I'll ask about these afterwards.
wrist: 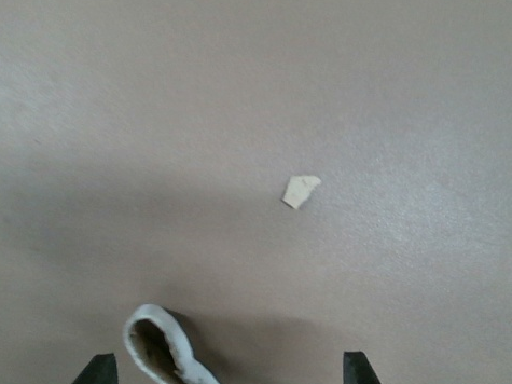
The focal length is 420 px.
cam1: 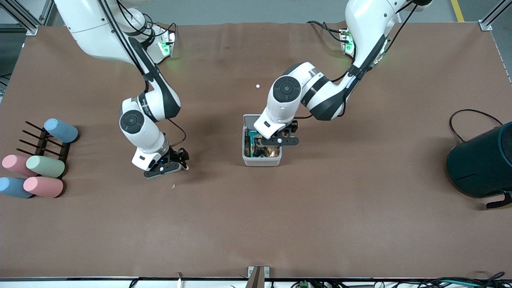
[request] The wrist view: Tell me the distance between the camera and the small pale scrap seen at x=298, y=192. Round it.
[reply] Around 19 cm.
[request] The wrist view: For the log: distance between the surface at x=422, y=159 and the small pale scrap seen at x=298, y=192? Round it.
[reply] Just about 6 cm.
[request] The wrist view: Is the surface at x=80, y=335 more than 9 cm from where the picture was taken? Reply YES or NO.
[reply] YES
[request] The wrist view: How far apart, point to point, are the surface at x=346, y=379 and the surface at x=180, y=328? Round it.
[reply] Estimated: 8 cm.
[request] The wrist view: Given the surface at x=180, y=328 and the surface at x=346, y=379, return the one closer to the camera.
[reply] The surface at x=346, y=379.
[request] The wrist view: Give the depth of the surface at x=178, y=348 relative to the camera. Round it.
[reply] About 18 cm from the camera.
